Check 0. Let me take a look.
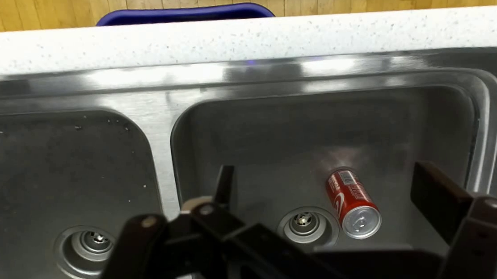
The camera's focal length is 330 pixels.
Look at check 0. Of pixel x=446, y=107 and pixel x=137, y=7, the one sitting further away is pixel x=137, y=7.
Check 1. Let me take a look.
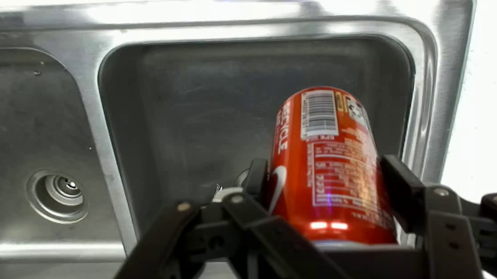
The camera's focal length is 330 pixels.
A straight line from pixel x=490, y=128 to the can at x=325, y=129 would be 12.9 in long.
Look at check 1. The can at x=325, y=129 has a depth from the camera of 5.9 in.
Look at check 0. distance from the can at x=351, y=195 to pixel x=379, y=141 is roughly 4.3 in
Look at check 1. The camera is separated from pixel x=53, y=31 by 14.0 in.
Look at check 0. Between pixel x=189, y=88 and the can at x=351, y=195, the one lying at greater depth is the can at x=351, y=195.
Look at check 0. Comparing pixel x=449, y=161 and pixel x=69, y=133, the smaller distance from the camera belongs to pixel x=449, y=161.
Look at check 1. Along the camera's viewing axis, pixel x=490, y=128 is 14.4 in out.
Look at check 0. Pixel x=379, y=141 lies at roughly 19.9 in from the camera.
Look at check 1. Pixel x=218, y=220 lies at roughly 4.6 in from the camera.
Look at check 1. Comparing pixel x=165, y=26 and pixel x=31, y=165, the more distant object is pixel x=31, y=165.
